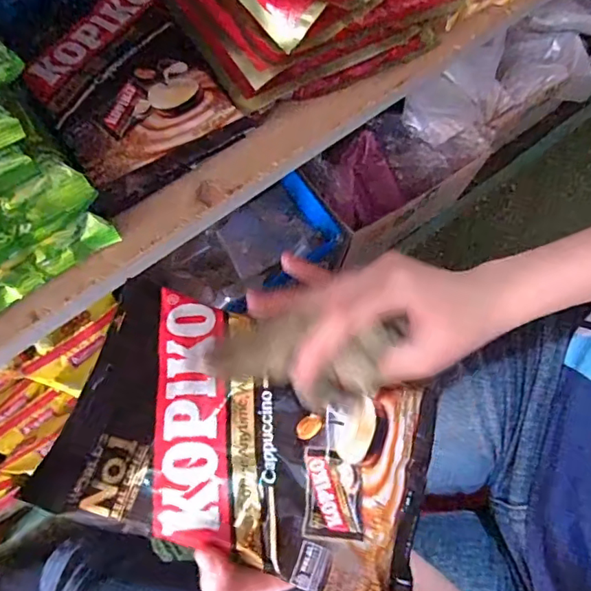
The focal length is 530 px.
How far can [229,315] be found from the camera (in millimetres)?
316

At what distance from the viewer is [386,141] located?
802mm

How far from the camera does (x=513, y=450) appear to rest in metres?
0.37

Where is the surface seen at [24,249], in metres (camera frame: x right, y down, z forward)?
(-0.191, -0.033, 0.368)

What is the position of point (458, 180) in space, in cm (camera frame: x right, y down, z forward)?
(24.9, -17.6, 81.3)

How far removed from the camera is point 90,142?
0.38 meters

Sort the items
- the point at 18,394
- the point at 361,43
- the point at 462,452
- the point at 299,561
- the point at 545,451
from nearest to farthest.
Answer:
the point at 299,561 < the point at 545,451 < the point at 462,452 < the point at 361,43 < the point at 18,394

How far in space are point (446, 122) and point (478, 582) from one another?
62.9cm

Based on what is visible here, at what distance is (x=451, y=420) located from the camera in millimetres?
376

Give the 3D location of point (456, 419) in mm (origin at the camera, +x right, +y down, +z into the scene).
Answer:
(114, 88, 375)

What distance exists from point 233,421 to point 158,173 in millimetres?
207

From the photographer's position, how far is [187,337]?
30.5cm

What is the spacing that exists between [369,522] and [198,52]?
369 mm

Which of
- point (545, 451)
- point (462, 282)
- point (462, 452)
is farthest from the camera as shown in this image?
point (462, 452)

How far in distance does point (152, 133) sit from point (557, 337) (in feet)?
1.08

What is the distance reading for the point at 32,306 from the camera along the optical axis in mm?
384

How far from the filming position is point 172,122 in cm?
39.4

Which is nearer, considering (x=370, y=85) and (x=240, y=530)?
(x=240, y=530)

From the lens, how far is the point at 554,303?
321 millimetres

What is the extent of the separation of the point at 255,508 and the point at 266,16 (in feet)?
0.98

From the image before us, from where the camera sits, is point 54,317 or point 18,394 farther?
point 18,394

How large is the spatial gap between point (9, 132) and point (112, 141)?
0.259 feet

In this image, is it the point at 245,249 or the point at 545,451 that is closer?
the point at 545,451
